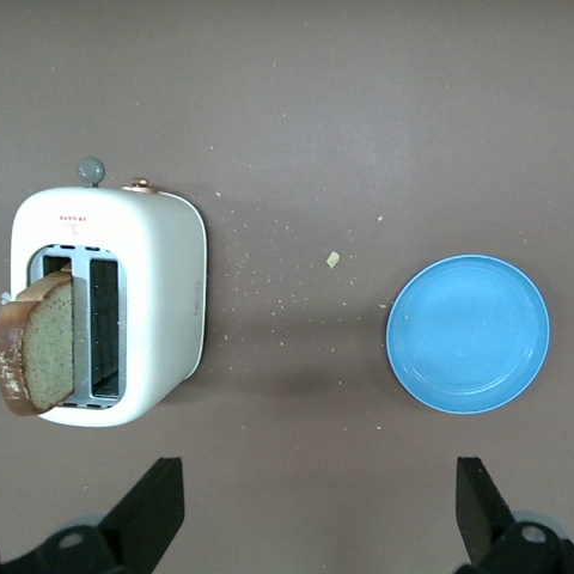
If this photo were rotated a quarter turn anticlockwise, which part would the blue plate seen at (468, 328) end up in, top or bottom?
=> top
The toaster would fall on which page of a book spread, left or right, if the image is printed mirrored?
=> right
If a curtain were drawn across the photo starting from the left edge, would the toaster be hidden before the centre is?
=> yes
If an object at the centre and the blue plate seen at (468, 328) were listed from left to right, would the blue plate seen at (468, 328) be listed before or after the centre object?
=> after
